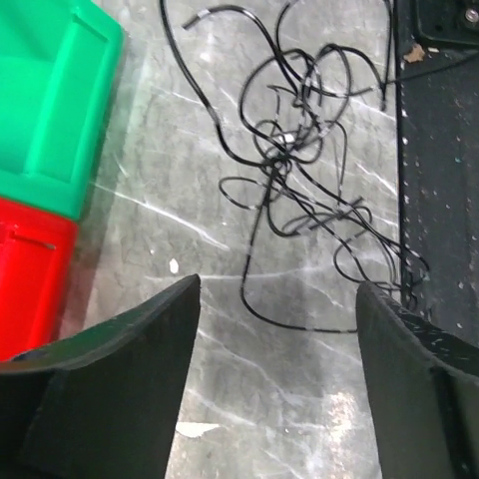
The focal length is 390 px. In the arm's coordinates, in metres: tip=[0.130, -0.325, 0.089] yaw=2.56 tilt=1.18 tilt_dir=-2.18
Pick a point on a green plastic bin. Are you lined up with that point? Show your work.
Green plastic bin: pixel (47, 54)
Going straight down, the gripper lands at: (273, 312)
Offset right in the picture: about -0.145 m
Offset up in the picture: about 0.153 m
Picture right, in the arm's axes = (cos(yaw), sin(yaw)) = (cos(2.56), sin(2.56)) = (-0.836, 0.549)
Picture up, in the arm's axes = (-sin(yaw), cos(yaw)) = (-0.549, -0.836)
Move = offset right * picture right + offset up * picture up = -0.145 * (-0.836, 0.549) + 0.153 * (-0.549, -0.836) = (0.037, -0.208) m
New position = tip + move = (0.130, -0.325) + (0.037, -0.208) = (0.167, -0.533) m
Length of the move = sqrt(0.037^2 + (-0.208)^2) = 0.211 m
Lined up (within 0.02 m)? 0.211 >= 0.02, so no
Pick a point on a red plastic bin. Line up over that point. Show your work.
Red plastic bin: pixel (25, 243)
Going straight down, the gripper lands at: (273, 312)
Offset right in the picture: about -0.117 m
Offset up in the picture: about 0.023 m
Picture right, in the arm's axes = (cos(yaw), sin(yaw)) = (cos(2.56), sin(2.56)) = (-0.836, 0.549)
Picture up, in the arm's axes = (-sin(yaw), cos(yaw)) = (-0.549, -0.836)
Move = offset right * picture right + offset up * picture up = -0.117 * (-0.836, 0.549) + 0.023 * (-0.549, -0.836) = (0.085, -0.083) m
New position = tip + move = (0.130, -0.325) + (0.085, -0.083) = (0.215, -0.408) m
Length of the move = sqrt(0.085^2 + (-0.083)^2) = 0.119 m
Lined up before moving (within 0.02 m)? 0.119 >= 0.02, so no
